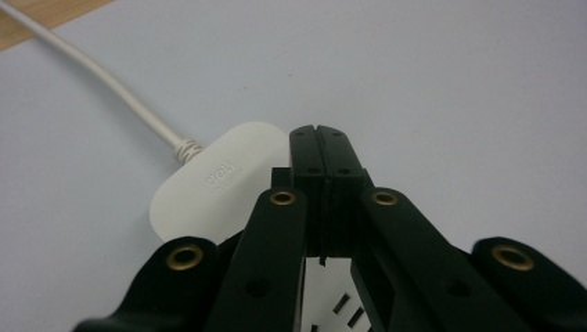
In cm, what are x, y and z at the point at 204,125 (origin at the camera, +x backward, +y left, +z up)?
(-18.0, 5.4, 2.5)

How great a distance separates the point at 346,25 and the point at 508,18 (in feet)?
0.449

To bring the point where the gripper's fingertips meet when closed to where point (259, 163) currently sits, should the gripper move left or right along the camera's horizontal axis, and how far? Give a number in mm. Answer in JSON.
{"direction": "left", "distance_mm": 25}

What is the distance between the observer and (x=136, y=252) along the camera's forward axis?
140mm

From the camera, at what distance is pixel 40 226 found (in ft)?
0.473

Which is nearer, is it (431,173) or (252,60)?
(431,173)

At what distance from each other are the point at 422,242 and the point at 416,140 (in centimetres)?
13.1

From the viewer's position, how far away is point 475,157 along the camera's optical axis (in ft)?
0.580

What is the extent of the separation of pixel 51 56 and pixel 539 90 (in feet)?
1.086

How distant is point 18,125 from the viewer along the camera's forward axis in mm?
172

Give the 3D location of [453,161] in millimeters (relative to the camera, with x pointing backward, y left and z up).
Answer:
(-175, -93, 3)

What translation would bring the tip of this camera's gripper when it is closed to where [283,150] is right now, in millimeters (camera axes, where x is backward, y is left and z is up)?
(-25, 15, 9)

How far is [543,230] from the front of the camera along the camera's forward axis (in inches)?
6.15

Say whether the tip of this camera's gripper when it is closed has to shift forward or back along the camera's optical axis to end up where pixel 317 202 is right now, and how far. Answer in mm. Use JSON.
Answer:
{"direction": "back", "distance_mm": 24}

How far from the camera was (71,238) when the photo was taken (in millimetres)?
142

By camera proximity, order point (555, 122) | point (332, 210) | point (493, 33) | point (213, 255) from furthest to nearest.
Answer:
point (493, 33), point (555, 122), point (332, 210), point (213, 255)

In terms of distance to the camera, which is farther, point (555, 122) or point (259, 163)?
point (555, 122)

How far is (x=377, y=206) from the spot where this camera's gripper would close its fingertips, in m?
0.038

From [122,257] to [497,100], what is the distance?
241 mm

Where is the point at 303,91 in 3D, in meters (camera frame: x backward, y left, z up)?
(-0.196, -0.007, 0.048)

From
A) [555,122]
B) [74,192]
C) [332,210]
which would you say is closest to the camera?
[332,210]

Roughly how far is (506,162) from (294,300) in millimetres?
180

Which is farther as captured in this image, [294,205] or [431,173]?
[431,173]

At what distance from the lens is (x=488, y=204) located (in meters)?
0.162

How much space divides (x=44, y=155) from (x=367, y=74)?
200mm

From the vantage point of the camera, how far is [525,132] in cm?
18.8

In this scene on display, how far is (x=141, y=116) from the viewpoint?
170 mm
